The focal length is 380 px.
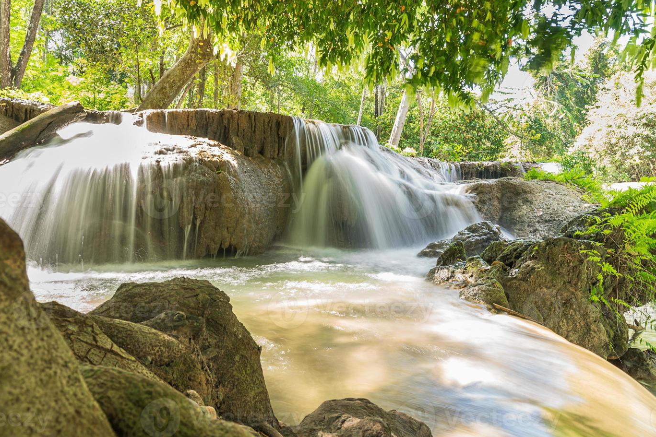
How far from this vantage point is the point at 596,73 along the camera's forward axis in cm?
3131

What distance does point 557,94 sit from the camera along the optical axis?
24.7 metres

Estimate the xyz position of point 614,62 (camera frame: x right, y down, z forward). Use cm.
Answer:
(2244, -1227, 2981)

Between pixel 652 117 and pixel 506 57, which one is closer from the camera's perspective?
pixel 506 57

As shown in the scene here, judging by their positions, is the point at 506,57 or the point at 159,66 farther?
the point at 159,66

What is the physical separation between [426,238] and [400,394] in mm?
7202

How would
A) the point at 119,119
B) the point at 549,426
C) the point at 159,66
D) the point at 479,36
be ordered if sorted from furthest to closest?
the point at 159,66
the point at 119,119
the point at 479,36
the point at 549,426

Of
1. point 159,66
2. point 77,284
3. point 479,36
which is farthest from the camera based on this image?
point 159,66

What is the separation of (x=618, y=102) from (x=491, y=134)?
6079mm

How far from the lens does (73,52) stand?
16373mm

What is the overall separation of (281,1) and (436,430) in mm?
4581

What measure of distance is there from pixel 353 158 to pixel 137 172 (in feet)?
17.9

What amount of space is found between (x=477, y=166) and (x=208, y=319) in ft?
45.5

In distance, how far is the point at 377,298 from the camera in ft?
15.0

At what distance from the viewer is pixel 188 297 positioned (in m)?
1.89

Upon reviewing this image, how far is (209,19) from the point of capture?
158 inches

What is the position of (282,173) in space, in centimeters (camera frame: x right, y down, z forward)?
(-108, -105, 884)

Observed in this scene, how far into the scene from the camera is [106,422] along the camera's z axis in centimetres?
74

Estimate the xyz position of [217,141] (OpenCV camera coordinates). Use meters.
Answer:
(-2.31, -1.60, 7.77)

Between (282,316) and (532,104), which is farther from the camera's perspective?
(532,104)

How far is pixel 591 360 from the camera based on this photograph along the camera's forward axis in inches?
124

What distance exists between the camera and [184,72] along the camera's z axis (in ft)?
37.2

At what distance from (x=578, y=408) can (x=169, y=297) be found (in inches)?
101
